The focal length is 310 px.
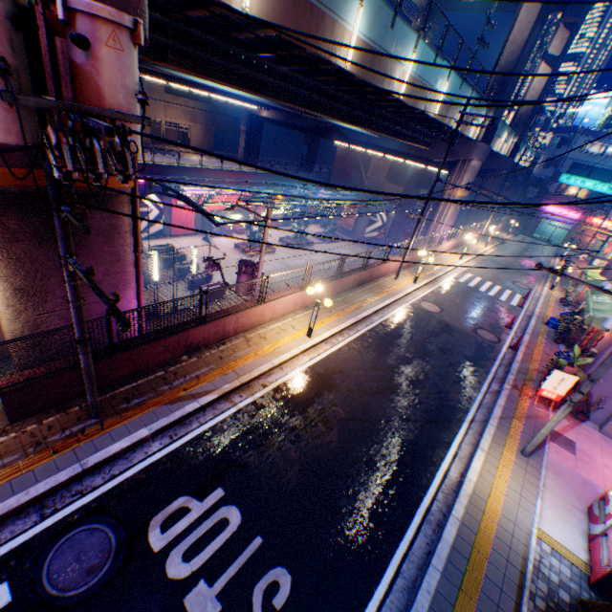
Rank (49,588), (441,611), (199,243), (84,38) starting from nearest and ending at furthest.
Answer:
1. (84,38)
2. (49,588)
3. (441,611)
4. (199,243)

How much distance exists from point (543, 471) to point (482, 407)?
8.27 ft

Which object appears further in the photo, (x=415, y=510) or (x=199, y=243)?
(x=199, y=243)

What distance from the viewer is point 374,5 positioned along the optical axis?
38.1 feet

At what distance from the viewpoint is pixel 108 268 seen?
836cm

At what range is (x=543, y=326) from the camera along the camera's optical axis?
60.9 ft

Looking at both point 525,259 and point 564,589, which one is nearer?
point 564,589

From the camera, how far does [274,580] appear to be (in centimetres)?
570

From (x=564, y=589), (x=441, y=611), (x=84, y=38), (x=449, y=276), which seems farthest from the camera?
(x=449, y=276)

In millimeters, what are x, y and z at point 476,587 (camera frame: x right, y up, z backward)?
(3423, -5648, -6137)

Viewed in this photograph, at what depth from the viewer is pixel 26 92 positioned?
3512 mm

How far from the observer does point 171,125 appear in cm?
4850

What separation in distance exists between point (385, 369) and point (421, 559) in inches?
242

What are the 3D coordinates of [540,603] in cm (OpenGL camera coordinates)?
(473, -600, -616)

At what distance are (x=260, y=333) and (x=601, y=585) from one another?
10.8 meters

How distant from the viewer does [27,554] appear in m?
5.28

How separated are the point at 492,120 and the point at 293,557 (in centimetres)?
1851

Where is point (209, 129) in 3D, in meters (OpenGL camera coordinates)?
(-16.06, 29.48, -51.12)

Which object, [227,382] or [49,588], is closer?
[49,588]

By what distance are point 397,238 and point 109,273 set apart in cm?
4532

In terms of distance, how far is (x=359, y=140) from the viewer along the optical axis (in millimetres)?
32844

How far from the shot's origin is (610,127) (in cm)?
7506

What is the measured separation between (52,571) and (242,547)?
10.4 feet
